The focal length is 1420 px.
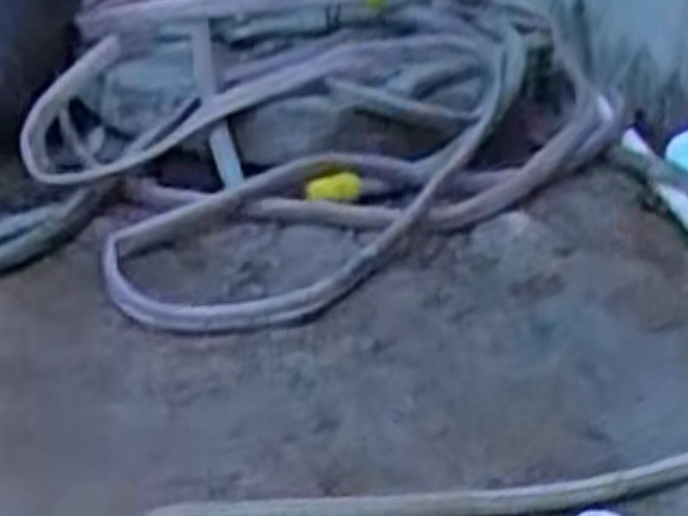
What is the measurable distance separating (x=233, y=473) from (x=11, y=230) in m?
0.484

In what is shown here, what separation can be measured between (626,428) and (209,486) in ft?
1.412

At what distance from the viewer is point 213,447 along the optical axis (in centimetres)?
141.4

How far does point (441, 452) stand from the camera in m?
1.413

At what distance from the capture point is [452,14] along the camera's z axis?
1.777 meters

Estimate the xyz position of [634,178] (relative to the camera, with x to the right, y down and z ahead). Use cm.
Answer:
(35.5, -9.6, 174.9)

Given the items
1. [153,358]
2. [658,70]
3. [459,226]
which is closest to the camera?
[153,358]

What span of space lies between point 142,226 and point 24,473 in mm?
411

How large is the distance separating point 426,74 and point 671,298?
40.4 centimetres

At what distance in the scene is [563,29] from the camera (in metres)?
2.210

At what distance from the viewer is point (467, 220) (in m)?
1.709

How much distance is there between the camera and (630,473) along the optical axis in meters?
1.324

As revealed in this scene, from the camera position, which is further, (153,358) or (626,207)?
(626,207)

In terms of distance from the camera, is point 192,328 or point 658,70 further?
point 658,70

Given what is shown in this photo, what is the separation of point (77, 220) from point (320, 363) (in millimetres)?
365

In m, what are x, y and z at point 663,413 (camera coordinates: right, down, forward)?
(0.328, 0.159, 1.459)

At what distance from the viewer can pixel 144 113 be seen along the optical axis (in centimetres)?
173.2

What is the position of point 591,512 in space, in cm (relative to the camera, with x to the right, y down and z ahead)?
(22.8, 23.5, 130.4)

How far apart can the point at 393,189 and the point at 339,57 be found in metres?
0.177

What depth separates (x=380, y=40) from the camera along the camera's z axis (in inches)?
68.92

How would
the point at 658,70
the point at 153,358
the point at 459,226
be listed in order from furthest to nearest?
1. the point at 658,70
2. the point at 459,226
3. the point at 153,358

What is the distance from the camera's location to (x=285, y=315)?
1.557 metres

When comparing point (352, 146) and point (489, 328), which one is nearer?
point (489, 328)
